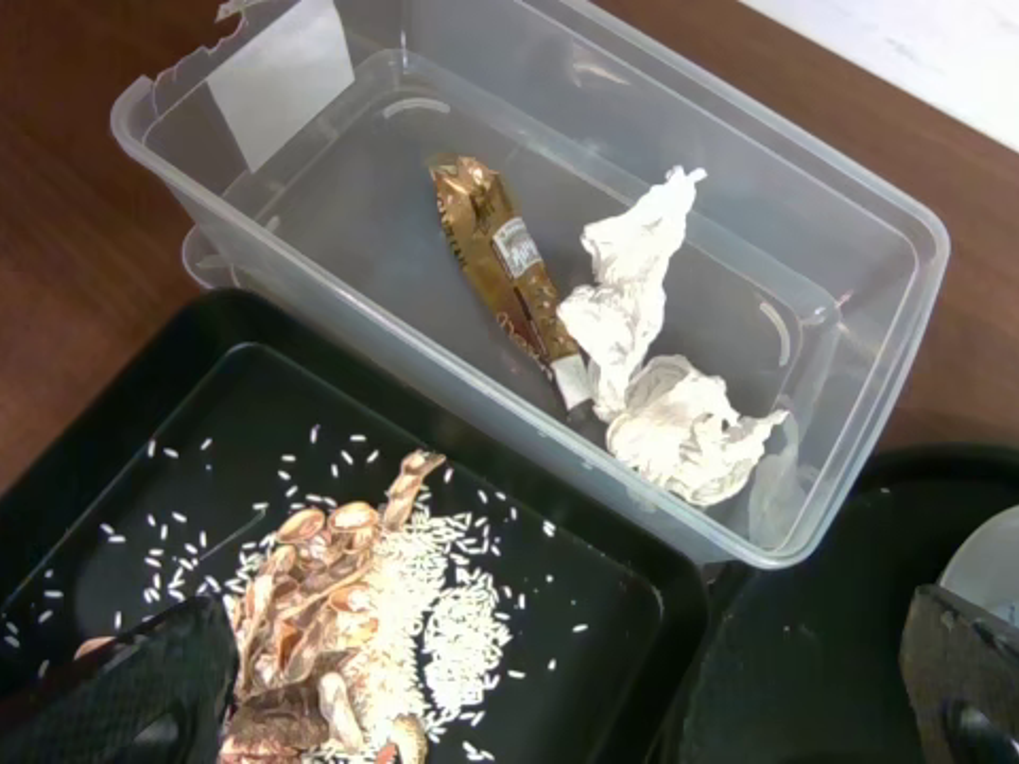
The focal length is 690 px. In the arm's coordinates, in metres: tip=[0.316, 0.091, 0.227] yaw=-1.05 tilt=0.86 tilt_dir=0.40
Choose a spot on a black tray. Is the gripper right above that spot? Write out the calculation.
Black tray: at (240, 383)
Spot straight below the gripper: (495, 654)
Error right in the image ~ -0.130 m
Error up in the image ~ 0.122 m
Image right, in the arm's axes = (cos(yaw), sin(yaw)) = (cos(-1.05), sin(-1.05)) = (0.498, -0.867)
Image up, in the arm's axes = (-sin(yaw), cos(yaw)) = (0.867, 0.498)
Move = error right * image right + error up * image up = -0.130 * (0.498, -0.867) + 0.122 * (0.867, 0.498) = (0.041, 0.173) m
Target = tip + move = (0.316, 0.091) + (0.041, 0.173) = (0.357, 0.264) m
Distance to move = sqrt(0.041**2 + 0.173**2) = 0.178 m
Lined up (within 0.02 m)? 0.178 >= 0.02, so no
